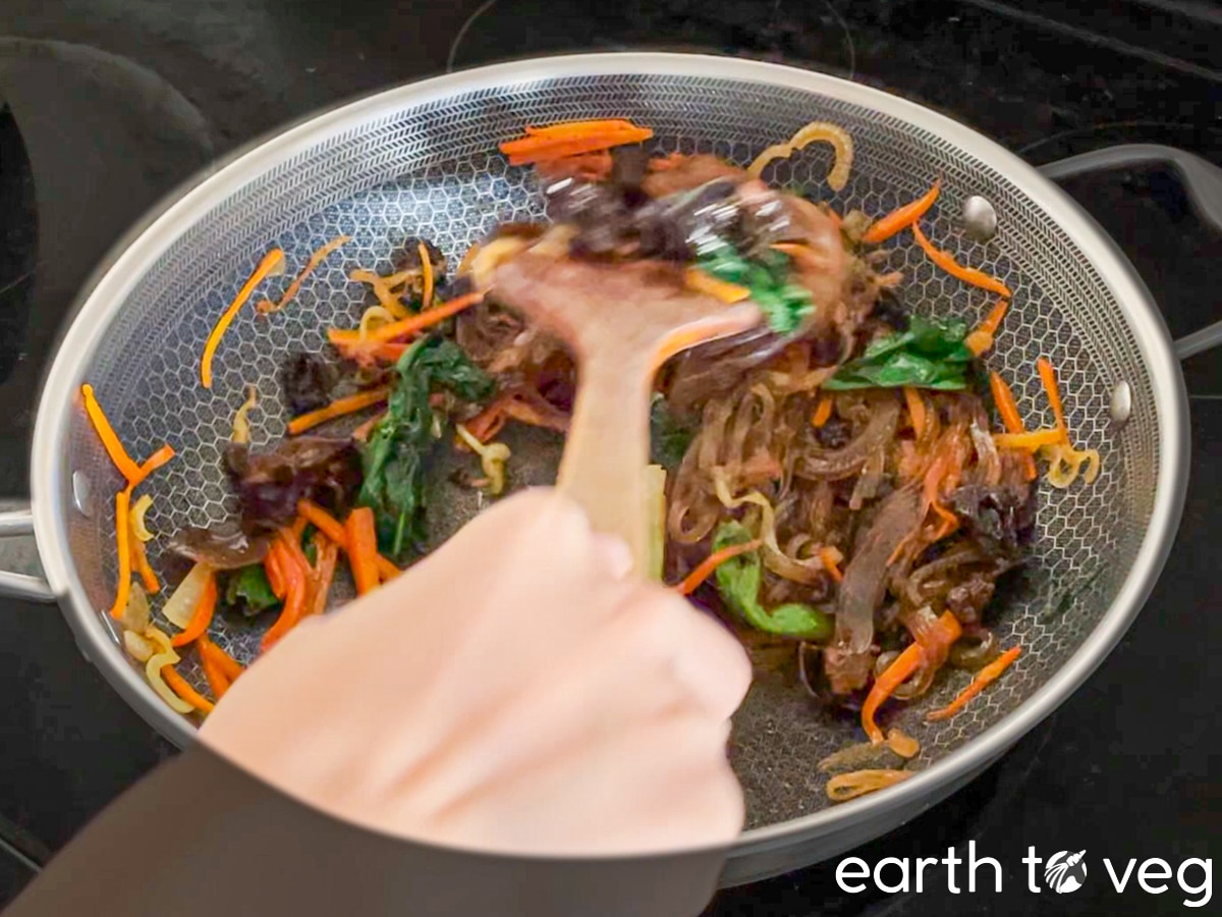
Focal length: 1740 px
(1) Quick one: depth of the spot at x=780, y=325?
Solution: 0.499 m
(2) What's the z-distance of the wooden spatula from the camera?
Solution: 0.464 m
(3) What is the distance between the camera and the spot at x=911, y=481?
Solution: 0.499 m
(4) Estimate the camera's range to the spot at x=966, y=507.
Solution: 0.489 m
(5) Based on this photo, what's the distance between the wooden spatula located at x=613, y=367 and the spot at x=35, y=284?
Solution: 0.214 m
